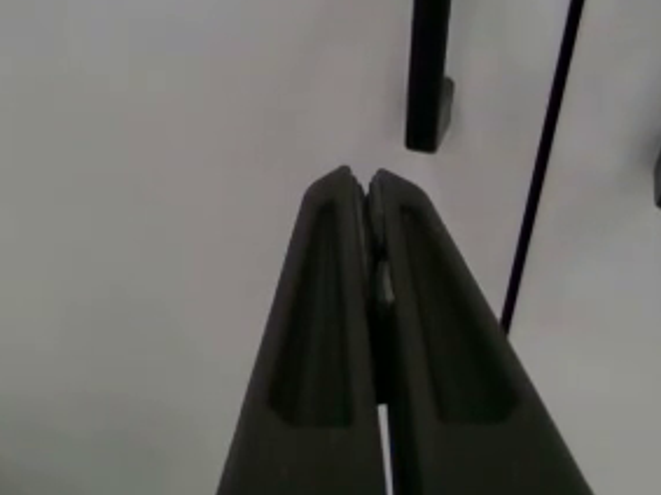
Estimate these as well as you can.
The scene depth at the spot at pixel 552,309 is 319 millimetres.
In the real scene, the spot at pixel 174,269 and the spot at pixel 627,220 are separated by 202 millimetres, point to point.
Along the camera's viewing axis, the spot at pixel 174,269 is 363 millimetres out.
